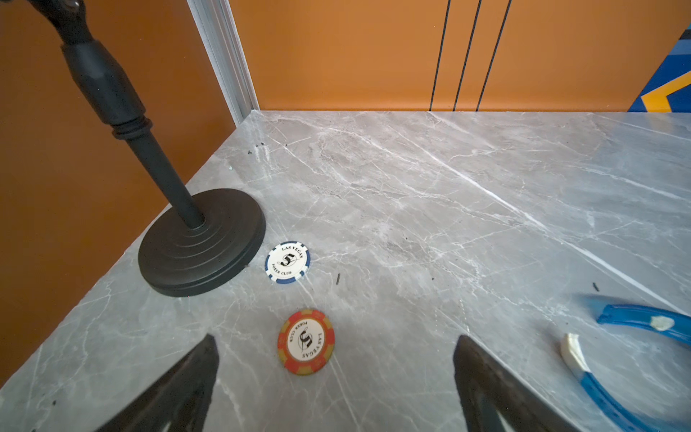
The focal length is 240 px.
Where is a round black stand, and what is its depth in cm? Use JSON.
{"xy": [202, 243], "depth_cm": 21.7}
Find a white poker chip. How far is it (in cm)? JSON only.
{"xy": [287, 262], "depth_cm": 21.3}
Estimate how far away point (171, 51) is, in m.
0.32
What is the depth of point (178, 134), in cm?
33.4
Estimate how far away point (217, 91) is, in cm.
40.5
